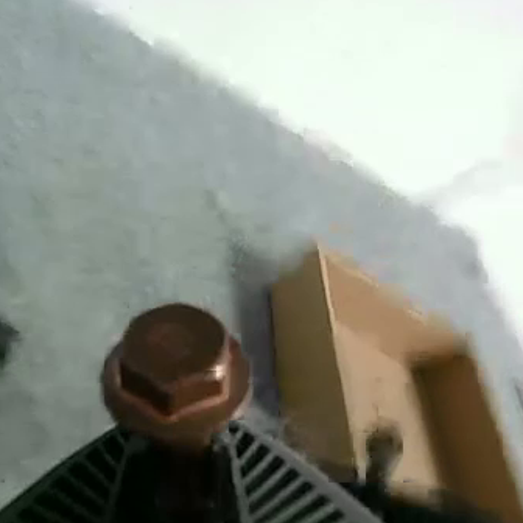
Is a left pan the correct fix for the copper-coloured metal hex-head bolt seen at (x=178, y=383) being off-centre?
(A) no
(B) yes
B
Suppose the image is cut down the middle and the two halves trade places. Would the box seen at (x=368, y=365) then sit in the left-hand half?
(A) no
(B) yes
B
